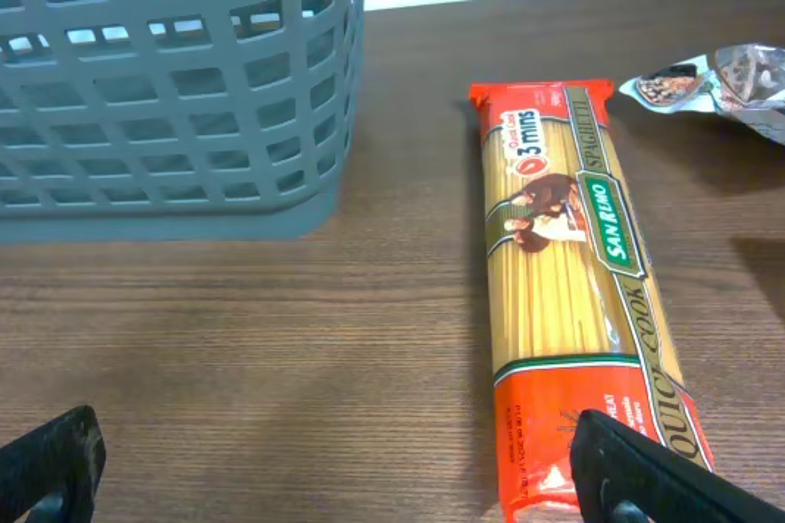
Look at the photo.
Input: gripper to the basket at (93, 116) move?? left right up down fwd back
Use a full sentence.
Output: The end effector reaches the basket with its fingertips after moving 12.0 cm left, 3.8 cm up and 16.6 cm forward.
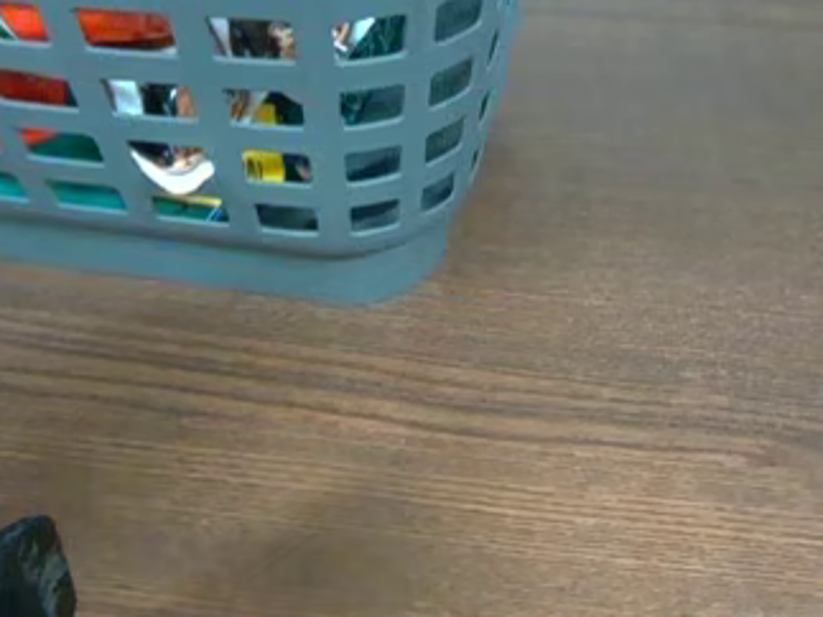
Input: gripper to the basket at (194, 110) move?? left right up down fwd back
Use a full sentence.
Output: The end effector reaches the basket with its fingertips after moving 8.6 cm left, 0.9 cm up and 16.9 cm forward.
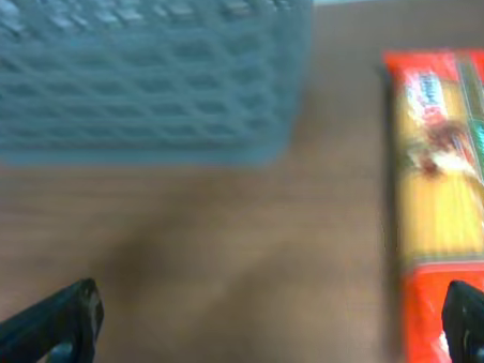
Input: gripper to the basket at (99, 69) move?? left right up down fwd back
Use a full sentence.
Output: The end effector reaches the basket with its fingertips after moving 11.9 cm left, 3.6 cm up and 16.9 cm forward.
